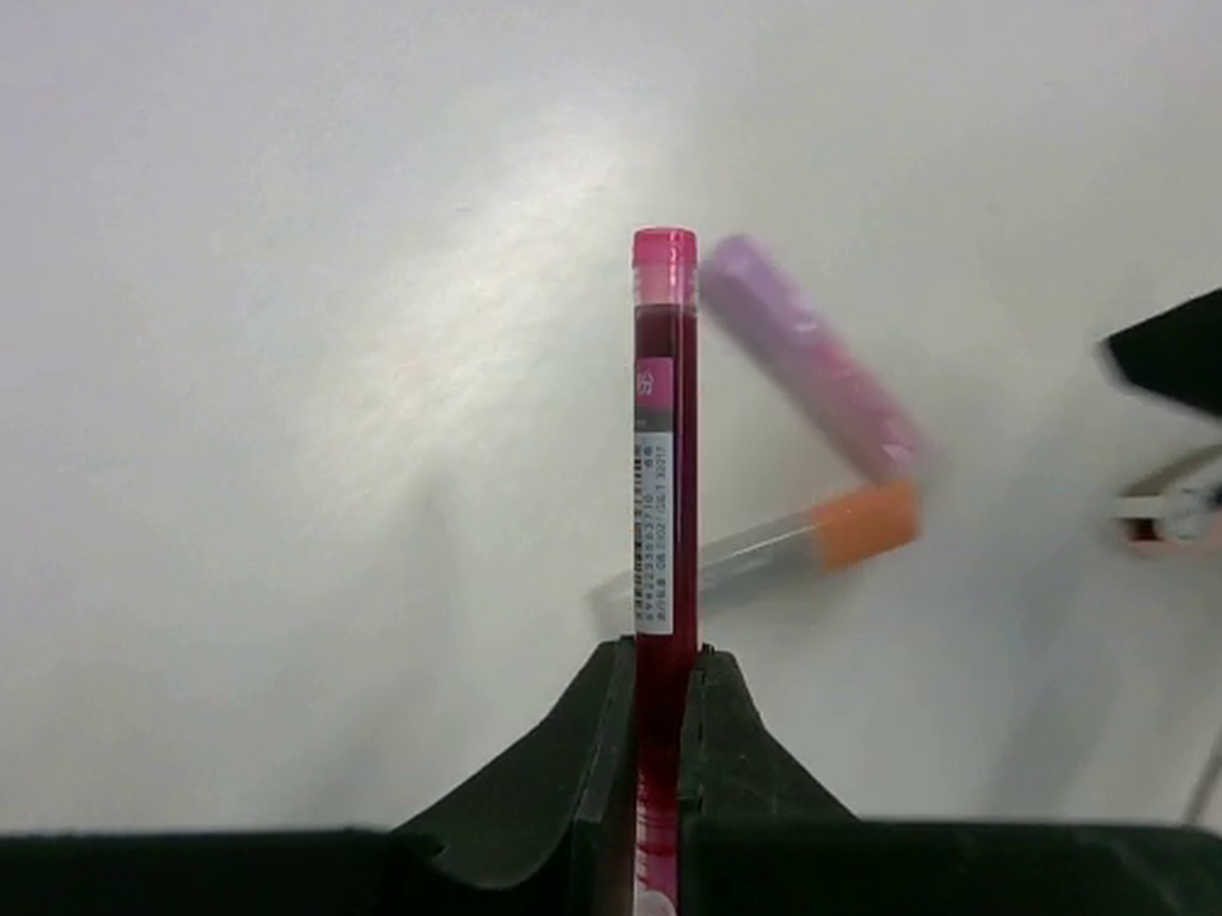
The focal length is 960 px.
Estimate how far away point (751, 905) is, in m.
0.03
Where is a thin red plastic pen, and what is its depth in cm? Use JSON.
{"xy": [664, 249], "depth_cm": 14.0}
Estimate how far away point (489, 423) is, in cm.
29.9
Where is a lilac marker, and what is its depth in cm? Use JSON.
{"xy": [751, 297], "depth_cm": 31.9}
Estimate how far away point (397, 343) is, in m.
0.29
